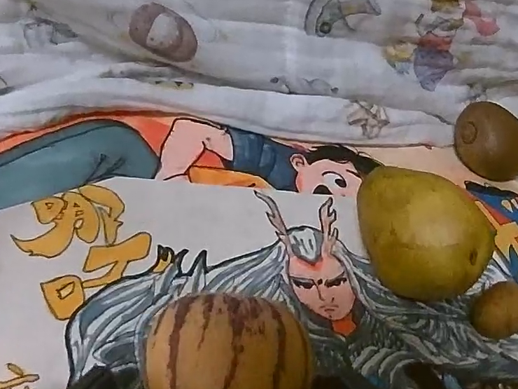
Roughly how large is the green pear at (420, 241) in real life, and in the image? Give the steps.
Actual size ≈ 5.6 cm
Edge pixels: (407, 299), (436, 175)
Size in the image = √((436 - 407)² + (299 - 175)²) = 127 px
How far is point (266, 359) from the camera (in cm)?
13.9
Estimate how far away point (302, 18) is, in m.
0.263
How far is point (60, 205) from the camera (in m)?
0.215
